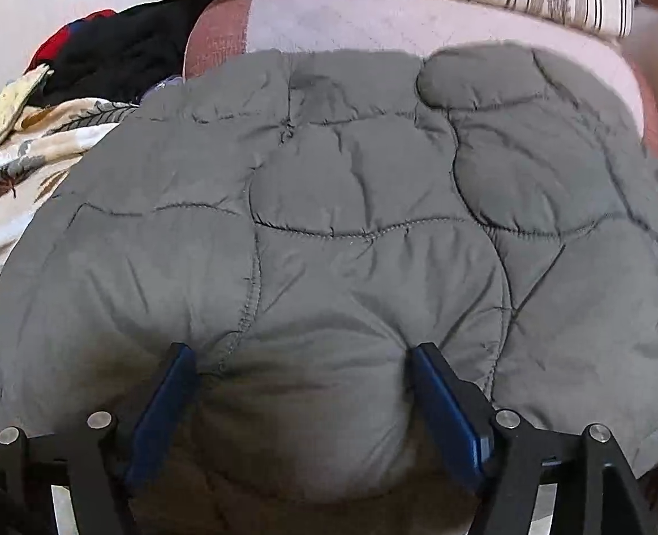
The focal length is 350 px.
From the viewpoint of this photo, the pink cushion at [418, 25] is 344 mm away.
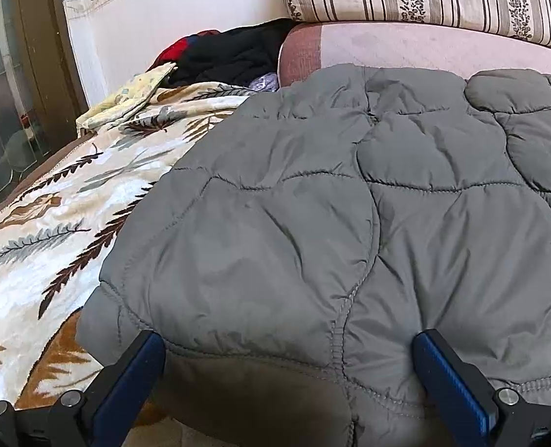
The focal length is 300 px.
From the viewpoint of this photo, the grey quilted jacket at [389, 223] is 111 mm away.
